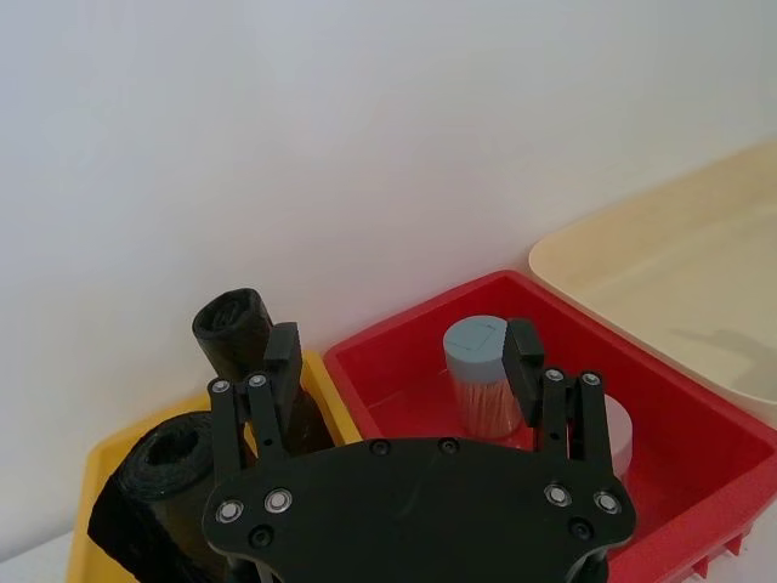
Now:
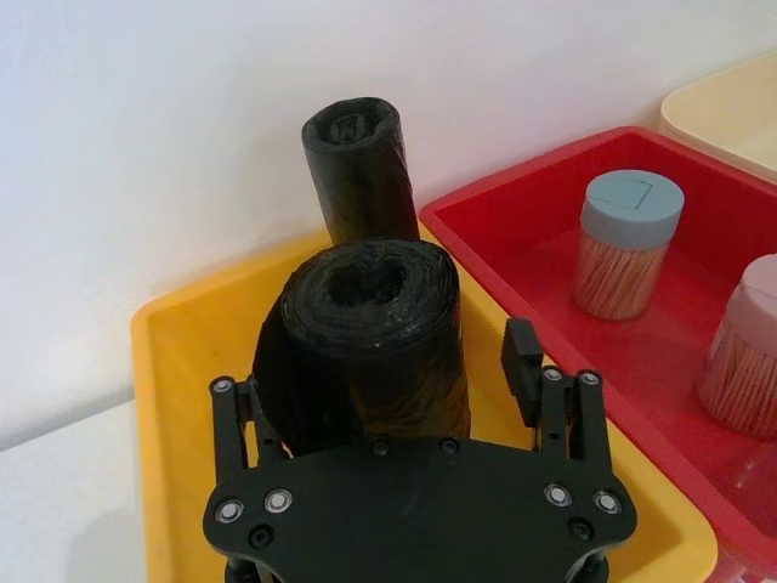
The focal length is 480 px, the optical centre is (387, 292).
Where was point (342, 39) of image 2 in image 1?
[245, 239]
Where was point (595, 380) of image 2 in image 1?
on the gripper
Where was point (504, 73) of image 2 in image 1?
[385, 244]
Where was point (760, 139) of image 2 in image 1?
[641, 266]
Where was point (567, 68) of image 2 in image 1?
[441, 234]
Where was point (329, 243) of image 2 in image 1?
hidden
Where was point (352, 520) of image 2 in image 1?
on the gripper
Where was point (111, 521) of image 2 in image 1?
out of view
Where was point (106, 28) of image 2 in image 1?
[68, 255]
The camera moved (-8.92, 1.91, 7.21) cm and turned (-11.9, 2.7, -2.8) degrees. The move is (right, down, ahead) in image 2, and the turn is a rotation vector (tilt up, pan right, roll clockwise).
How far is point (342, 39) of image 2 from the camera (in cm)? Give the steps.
In image 1: (245, 239)
Lens distortion: small
Without the rotation = (245, 239) rotated by (11.9, -2.7, 2.8) degrees = (218, 124)
Disparity in x = 218 − 342 = -124 px
Pixels from centre = 218 − 387 = -169 px
Depth = (focal length × move right − pixels from centre × move ahead) ÷ disparity = (480 × (-8.92) − (-169) × 7.21) ÷ (-124) = (-4281.6 − (-1218.49)) ÷ (-124) = -3063.11 ÷ (-124) = 24.7 cm
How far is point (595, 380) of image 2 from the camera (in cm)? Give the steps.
In image 1: it moves with the camera, so can't triangulate
Depth ≈ 14.9 cm
